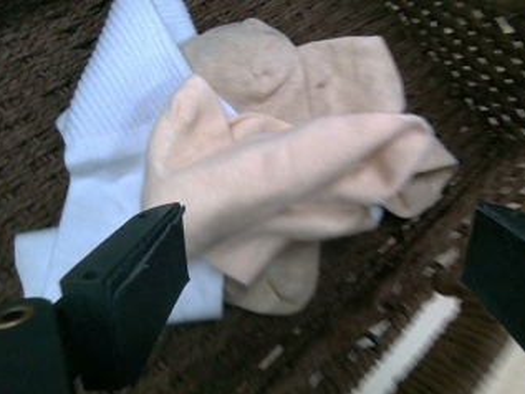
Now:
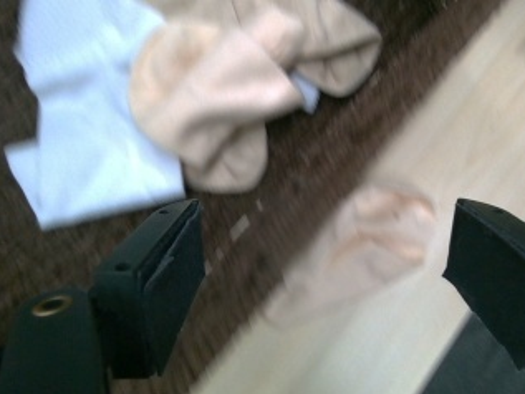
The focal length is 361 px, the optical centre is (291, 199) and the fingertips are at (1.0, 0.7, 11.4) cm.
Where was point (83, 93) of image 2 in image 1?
[122, 175]
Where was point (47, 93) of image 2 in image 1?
[82, 171]
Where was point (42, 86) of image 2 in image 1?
[79, 163]
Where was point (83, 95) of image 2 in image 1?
[122, 176]
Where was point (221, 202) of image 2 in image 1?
[257, 327]
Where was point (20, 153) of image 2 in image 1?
[33, 236]
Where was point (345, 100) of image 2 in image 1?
[406, 221]
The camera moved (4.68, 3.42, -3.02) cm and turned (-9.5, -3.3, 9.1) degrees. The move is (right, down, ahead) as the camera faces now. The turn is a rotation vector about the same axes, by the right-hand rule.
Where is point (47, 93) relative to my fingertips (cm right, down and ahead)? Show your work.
Same point in image 1: (82, 171)
Lens distortion: small
Corrected for the turn = (82, 171) rotated by (9.5, 3.3, -9.1) degrees = (99, 143)
Disparity in x = 99 - 47 = 52 px
Pixels from centre = 99 - 291 = -192 px
Depth = (focal length × move right - pixels from centre × move ahead) / disparity = (361 × 4.68 - (-192) × (-3.02)) / 52 = (1689.48 - 579.84) / 52 = 1109.64 / 52 = 21.3 cm
Right of the camera ≈ -14.6 cm
Down from the camera ≈ -6.3 cm
Offset = (right, down, depth) - fingertips = (-14.6, -6.3, 21.3) - (1.0, 0.7, 11.4) = (-15.6, -7.0, 9.9) cm
Would the fingertips close on that exact spot? no
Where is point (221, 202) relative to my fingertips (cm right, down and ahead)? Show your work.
Same point in image 1: (257, 327)
Lens distortion: small
Corrected for the turn = (257, 327) rotated by (9.5, 3.3, -9.1) degrees = (294, 265)
Disparity in x = 294 - 221 = 73 px
Pixels from centre = 294 - 291 = 3 px
Depth = (focal length × move right - pixels from centre × move ahead) / disparity = (361 × 4.68 - 3 × (-3.02)) / 73 = (1689.48 - (-9.06)) / 73 = 1698.54 / 73 = 23.3 cm
Right of the camera = (x - centre x) × depth / focal length = (221 - 291) × 23.3 / 361 = -4.5 cm
Down from the camera = (y - centre y) × depth / focal length = (202 - 199) × 23.3 / 361 = 0.2 cm
Offset = (right, down, depth) - fingertips = (-4.5, 0.2, 23.3) - (1.0, 0.7, 11.4) = (-5.5, -0.5, 11.9) cm
Would the fingertips close on that exact spot? no
